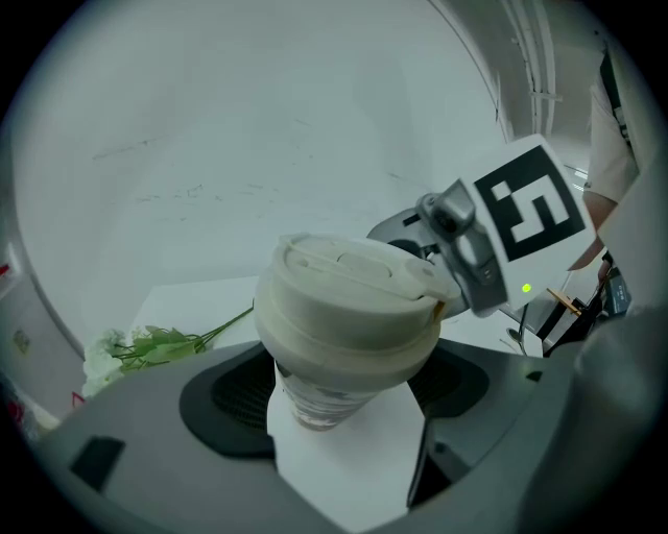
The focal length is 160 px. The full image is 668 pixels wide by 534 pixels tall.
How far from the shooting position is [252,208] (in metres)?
0.329

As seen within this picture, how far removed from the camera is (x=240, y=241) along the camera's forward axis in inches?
13.75

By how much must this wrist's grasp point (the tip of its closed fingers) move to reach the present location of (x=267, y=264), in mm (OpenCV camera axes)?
(-192, -53, 301)

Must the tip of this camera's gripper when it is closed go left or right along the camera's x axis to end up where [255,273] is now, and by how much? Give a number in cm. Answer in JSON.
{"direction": "left", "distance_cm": 22.7}

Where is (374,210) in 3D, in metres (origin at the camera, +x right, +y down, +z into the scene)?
(0.126, -0.175, 0.486)

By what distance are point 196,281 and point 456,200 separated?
505 millimetres

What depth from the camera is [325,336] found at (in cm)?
7.4

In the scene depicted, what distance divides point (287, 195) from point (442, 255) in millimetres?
352

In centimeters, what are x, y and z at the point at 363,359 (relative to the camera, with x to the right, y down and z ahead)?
(1.5, 4.9, 7.3)

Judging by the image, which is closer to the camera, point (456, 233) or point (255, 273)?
point (456, 233)

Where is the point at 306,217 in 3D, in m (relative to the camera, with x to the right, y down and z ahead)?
(-0.076, -0.123, 0.402)

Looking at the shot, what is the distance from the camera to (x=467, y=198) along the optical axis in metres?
0.088

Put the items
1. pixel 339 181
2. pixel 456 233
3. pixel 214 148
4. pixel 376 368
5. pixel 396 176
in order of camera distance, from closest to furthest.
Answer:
pixel 376 368 < pixel 456 233 < pixel 214 148 < pixel 339 181 < pixel 396 176

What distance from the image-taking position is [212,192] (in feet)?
0.890

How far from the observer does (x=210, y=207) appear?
0.282 m

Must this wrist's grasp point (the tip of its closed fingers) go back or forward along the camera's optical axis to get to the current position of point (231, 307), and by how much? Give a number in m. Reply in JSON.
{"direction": "forward", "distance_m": 0.180}

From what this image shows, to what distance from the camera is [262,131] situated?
26.1 cm

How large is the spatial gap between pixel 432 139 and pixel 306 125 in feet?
1.670

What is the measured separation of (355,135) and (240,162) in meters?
0.297

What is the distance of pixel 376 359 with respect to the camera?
0.074 m

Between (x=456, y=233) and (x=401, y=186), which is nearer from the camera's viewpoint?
(x=456, y=233)

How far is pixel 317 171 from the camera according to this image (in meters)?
0.359

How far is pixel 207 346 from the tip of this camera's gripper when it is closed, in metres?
0.266

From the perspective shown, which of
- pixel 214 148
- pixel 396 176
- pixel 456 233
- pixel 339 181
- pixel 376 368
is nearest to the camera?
pixel 376 368

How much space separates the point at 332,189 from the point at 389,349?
1.333ft

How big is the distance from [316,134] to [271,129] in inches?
4.16
